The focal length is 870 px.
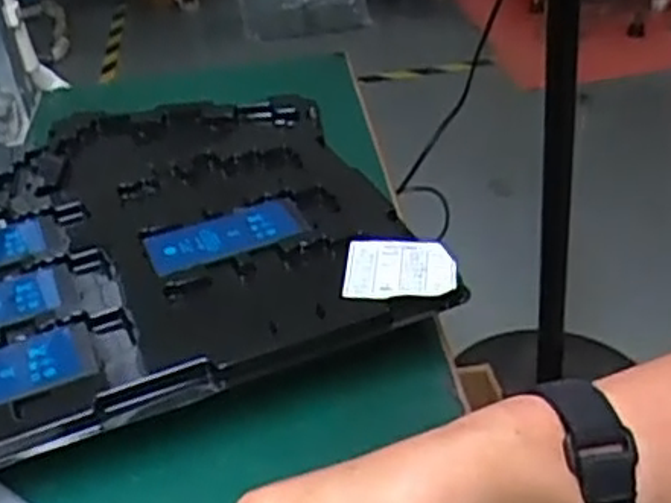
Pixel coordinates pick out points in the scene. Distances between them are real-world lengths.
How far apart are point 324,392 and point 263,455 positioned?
4.5cm

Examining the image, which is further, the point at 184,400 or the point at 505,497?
the point at 184,400

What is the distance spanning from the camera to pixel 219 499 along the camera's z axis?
44.3 cm

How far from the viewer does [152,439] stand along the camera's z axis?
0.433m

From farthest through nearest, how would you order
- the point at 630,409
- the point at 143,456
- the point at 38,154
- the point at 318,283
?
the point at 38,154 → the point at 318,283 → the point at 143,456 → the point at 630,409

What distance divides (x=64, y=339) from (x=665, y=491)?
11.75 inches

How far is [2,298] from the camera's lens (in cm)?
49.7

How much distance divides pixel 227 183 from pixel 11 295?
0.173m

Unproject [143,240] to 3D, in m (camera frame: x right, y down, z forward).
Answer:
(-0.119, -0.007, 0.532)

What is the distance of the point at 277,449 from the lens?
45.2 centimetres

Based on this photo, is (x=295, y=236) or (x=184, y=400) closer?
(x=184, y=400)

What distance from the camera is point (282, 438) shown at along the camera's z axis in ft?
1.487

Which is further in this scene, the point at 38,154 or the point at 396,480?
the point at 38,154

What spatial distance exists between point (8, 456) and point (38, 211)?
0.204 metres

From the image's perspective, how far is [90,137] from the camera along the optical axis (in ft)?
2.232

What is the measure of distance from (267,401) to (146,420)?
2.46 inches

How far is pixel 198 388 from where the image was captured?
43.8cm

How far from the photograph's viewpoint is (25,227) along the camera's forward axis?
0.555 meters

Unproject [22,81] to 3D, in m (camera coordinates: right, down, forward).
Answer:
(-0.281, -0.153, 0.752)

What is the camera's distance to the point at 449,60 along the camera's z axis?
2.472m

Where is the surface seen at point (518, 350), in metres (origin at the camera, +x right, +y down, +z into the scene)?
(0.304, 0.165, 1.492)

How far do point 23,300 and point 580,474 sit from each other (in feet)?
1.054

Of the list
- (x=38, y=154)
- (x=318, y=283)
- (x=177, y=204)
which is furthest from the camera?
(x=38, y=154)
